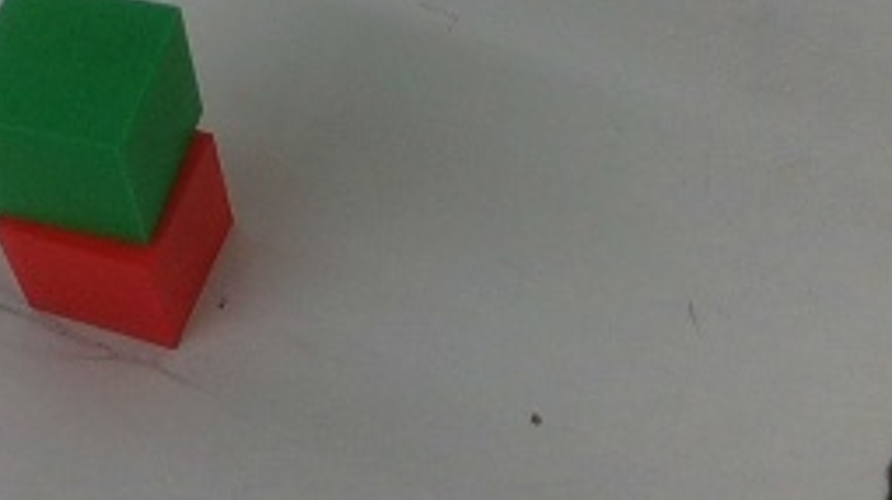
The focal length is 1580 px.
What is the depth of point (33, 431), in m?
0.47
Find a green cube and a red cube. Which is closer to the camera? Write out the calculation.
Green cube: pixel (75, 110), depth: about 41.0 cm
Red cube: pixel (120, 284), depth: about 45.7 cm
Compare the depths: 41.0 < 45.7
Closer to the camera: green cube
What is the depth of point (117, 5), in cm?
42.7
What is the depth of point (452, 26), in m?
0.55
